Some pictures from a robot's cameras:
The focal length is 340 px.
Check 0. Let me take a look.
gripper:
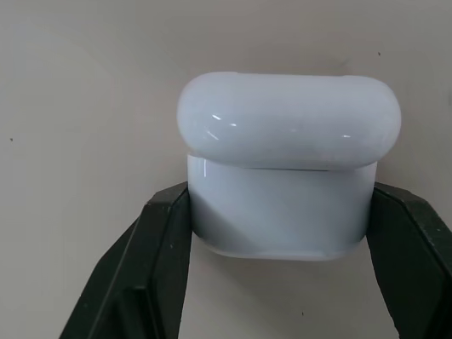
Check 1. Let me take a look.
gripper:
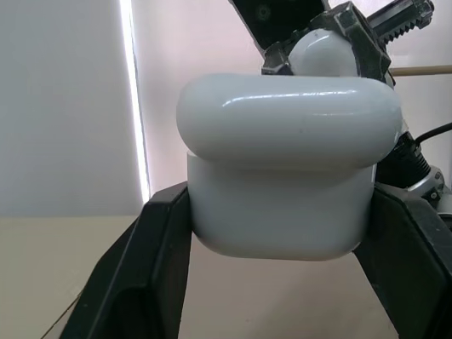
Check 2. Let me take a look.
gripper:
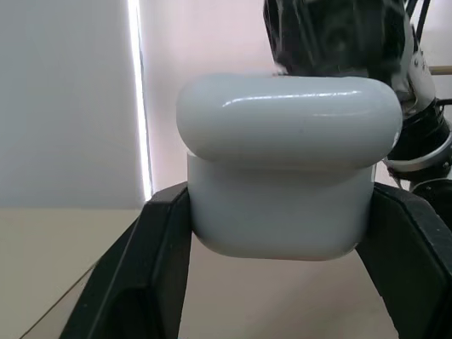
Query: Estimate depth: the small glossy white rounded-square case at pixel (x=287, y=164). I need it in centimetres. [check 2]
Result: 7.6 centimeters
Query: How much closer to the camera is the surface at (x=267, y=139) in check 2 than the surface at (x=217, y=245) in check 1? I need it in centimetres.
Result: 2.0 centimeters
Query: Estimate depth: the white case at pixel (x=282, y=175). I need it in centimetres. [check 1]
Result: 8.3 centimeters
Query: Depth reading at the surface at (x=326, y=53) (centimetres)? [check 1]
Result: 13.4 centimeters
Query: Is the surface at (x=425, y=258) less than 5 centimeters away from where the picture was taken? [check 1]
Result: no
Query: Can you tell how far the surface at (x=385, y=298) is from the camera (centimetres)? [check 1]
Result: 8.1 centimeters
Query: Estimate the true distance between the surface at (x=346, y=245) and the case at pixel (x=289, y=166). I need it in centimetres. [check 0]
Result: 2.8 centimeters
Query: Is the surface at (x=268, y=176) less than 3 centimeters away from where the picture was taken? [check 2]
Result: no
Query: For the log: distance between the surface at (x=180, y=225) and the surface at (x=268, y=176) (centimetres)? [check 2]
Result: 2.6 centimeters
